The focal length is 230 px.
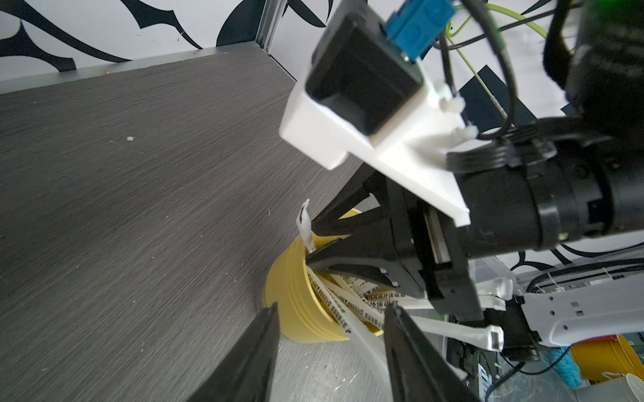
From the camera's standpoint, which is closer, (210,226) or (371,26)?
(371,26)

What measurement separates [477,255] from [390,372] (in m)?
0.07

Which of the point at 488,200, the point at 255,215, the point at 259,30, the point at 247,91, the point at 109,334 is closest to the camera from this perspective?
the point at 488,200

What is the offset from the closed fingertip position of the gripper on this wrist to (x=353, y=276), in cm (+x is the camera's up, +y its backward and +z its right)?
(-0.5, -6.5, 1.8)

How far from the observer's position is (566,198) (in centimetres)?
9.7

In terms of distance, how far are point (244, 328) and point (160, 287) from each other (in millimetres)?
103

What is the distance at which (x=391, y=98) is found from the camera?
7.2 centimetres

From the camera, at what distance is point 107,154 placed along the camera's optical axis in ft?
0.95

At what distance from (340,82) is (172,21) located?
1.602 ft

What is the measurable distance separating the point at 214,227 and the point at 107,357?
5.91 inches

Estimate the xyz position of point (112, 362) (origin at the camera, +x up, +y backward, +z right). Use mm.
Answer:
(-147, -207, -199)

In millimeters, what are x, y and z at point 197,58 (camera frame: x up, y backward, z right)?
(255, -455, -267)

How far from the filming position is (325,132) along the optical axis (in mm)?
77

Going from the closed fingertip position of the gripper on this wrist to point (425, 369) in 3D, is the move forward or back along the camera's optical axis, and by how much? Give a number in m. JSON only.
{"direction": "back", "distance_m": 0.036}

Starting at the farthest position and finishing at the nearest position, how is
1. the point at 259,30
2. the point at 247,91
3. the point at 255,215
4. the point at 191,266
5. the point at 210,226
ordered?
the point at 259,30 → the point at 247,91 → the point at 255,215 → the point at 210,226 → the point at 191,266

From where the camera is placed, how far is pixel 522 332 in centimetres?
35.1

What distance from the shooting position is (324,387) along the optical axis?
0.29 m

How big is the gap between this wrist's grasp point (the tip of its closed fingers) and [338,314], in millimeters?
89

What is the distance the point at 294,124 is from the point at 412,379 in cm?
8.0

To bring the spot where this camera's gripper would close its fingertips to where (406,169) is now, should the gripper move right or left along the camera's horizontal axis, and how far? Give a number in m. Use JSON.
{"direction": "right", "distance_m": 0.030}

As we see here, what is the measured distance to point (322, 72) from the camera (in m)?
0.07

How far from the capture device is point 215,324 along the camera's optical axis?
0.854ft

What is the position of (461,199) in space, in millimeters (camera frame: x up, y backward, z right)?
(-3, -101, 60)

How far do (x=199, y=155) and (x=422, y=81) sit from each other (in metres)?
0.37

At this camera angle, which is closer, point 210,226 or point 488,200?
point 488,200

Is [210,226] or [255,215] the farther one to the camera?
[255,215]

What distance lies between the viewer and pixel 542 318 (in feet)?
1.10
